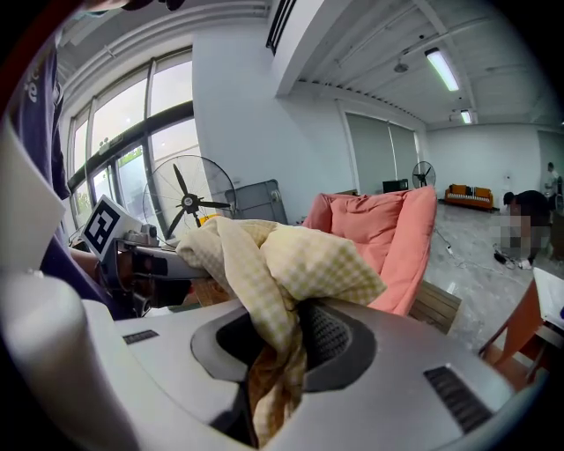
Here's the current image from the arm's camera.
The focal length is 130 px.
camera distance: the surface at x=198, y=169 less than the surface at x=387, y=141?
Yes.

camera to the surface at x=314, y=141 distance pls
6 ft.

Looking at this photo, would you say the surface at x=171, y=212 is nearer to the camera than the surface at x=387, y=173?
Yes.

How far back from the lens is the surface at x=263, y=119?
5 ft.

